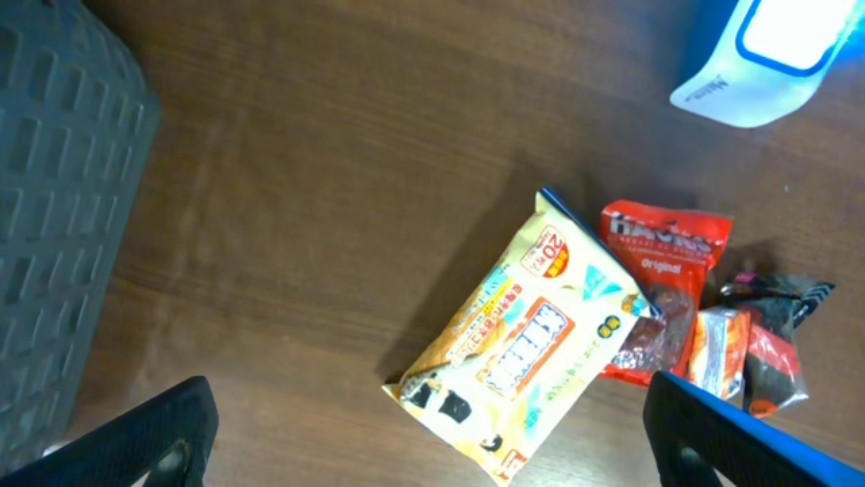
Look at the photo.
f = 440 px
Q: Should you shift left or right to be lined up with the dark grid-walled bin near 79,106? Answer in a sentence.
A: The lateral correction needed for the dark grid-walled bin near 79,106 is to the left.
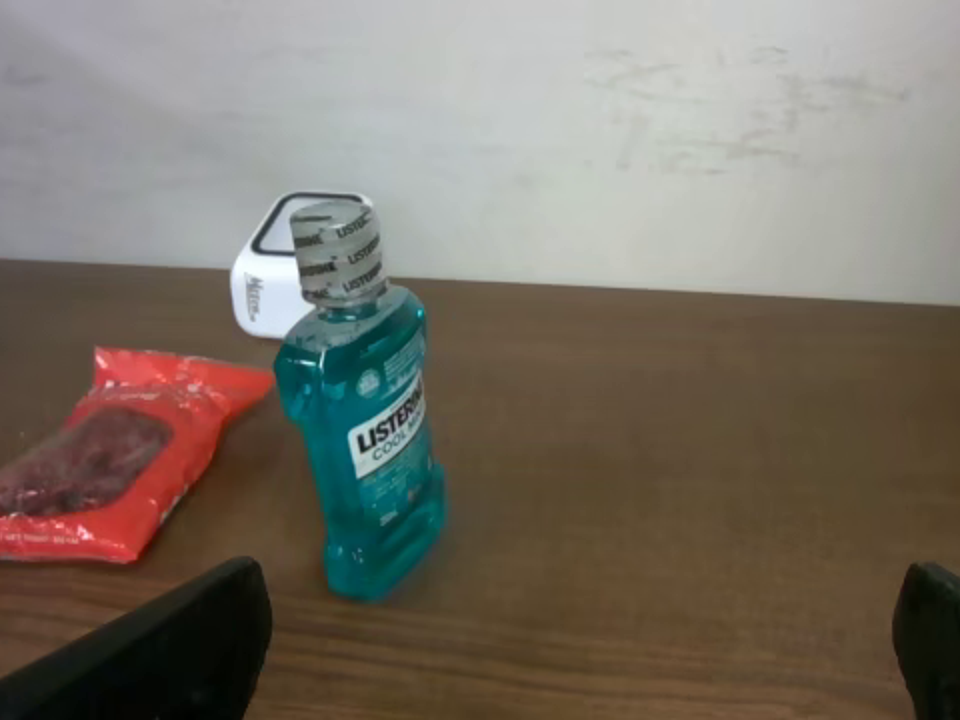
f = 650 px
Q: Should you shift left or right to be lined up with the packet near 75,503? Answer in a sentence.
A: The lateral correction needed for the packet near 75,503 is to the left.
